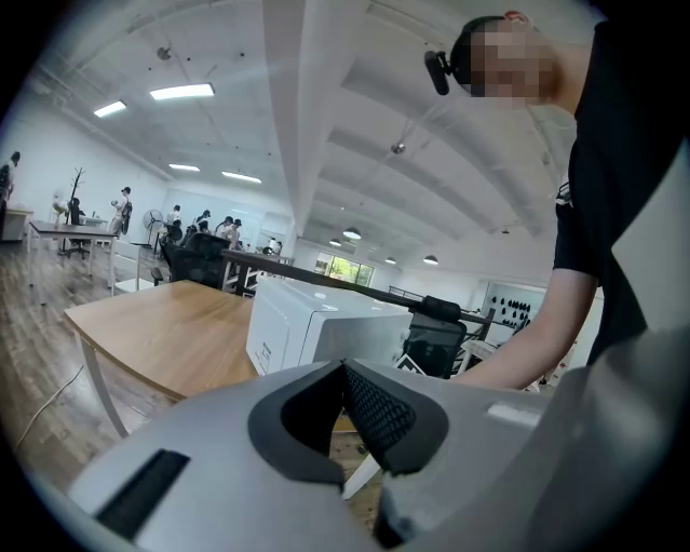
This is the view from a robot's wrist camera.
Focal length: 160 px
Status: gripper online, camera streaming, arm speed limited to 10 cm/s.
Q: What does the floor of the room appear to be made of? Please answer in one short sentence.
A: The floor appears to be made of wooden planks.
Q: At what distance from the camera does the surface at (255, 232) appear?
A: 4.89 m
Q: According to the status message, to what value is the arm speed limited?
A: 10 cm/s
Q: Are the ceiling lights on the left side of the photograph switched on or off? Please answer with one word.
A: On
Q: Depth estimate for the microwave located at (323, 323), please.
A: 0.24 m
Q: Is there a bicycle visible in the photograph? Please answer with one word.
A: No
